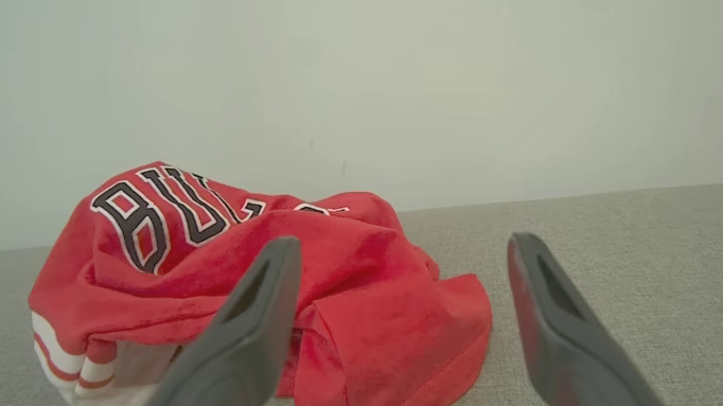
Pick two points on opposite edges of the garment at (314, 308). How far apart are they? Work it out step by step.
Actual size ≈ 24.2 cm
Edges: (32, 291), (489, 320)
Apparent size = √((489 - 32)² + (320 - 291)²) = 458 px
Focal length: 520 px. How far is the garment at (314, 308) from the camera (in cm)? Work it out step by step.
Distance from the camera = focal length · actual size / apparent size = 520 · 24.2 / 458 = 27.5 cm
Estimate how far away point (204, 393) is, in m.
0.07
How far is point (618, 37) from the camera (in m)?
0.57
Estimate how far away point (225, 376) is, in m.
0.08
